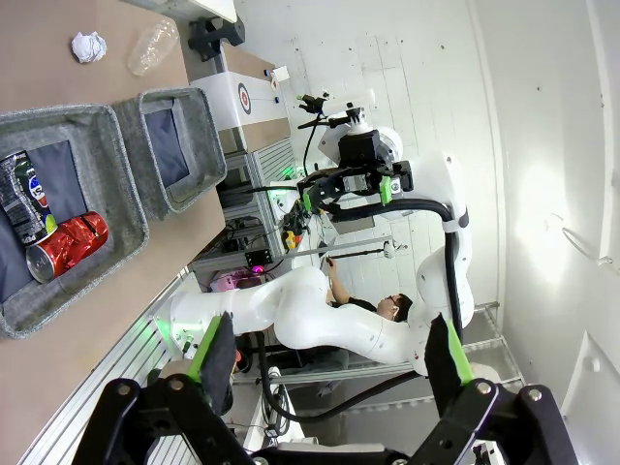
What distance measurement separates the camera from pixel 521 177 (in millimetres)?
2717

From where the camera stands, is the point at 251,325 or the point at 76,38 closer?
the point at 76,38

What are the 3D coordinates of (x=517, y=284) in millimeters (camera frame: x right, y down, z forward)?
(2048, 469, 3097)

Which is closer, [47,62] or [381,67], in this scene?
[47,62]

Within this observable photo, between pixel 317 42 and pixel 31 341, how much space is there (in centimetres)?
339.2

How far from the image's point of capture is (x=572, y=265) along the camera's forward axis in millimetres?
2098

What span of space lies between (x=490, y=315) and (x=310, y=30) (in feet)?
11.976

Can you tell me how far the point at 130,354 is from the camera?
0.674 metres

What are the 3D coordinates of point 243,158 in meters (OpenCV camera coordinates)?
(-0.362, -0.412, 1.783)

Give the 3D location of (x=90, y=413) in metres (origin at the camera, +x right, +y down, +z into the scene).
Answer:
(-0.419, 0.331, 0.510)

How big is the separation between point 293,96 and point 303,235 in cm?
162.2

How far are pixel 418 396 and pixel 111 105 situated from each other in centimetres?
318.0

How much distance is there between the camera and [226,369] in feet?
0.420

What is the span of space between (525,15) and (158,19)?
2.589 metres

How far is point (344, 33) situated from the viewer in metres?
2.959

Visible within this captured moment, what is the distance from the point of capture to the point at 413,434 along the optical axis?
260.6cm

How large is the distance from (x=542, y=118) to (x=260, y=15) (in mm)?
2749

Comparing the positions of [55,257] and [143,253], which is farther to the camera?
[143,253]

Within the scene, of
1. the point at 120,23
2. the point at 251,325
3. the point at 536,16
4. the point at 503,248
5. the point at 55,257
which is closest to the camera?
the point at 55,257

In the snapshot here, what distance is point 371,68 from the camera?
3.039 meters

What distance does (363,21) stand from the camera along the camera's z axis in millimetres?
2889

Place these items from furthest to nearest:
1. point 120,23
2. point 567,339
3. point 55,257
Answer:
1. point 567,339
2. point 120,23
3. point 55,257

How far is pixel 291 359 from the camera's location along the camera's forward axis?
8.761ft
